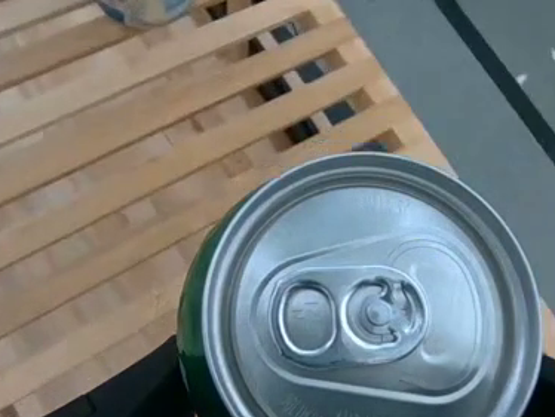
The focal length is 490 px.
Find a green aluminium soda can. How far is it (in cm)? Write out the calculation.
Position in the image: (361, 316)
Endpoints: (189, 387), (531, 273)
Apparent size = sqrt((531 - 189)**2 + (387 - 273)**2) = 360 px
True size ~ 6.1 cm
Depth = focal length * true size / apparent size = 490 * 6.1 / 360 = 8.3 cm
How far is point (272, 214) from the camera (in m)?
0.08
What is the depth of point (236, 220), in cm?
8.0
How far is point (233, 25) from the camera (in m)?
0.25
